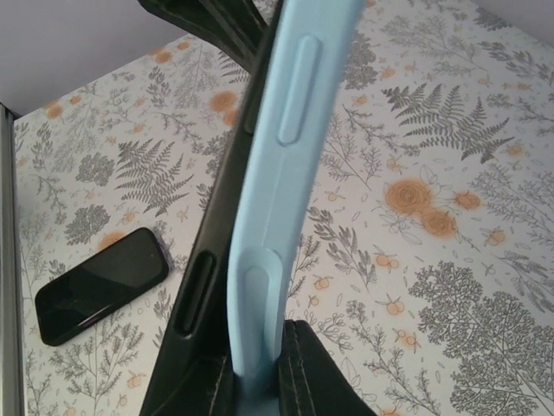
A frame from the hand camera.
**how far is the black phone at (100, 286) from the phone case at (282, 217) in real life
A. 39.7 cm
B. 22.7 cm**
A

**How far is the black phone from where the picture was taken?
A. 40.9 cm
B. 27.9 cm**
A

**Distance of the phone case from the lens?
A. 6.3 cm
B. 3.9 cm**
A

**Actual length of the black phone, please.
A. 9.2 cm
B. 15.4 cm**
B

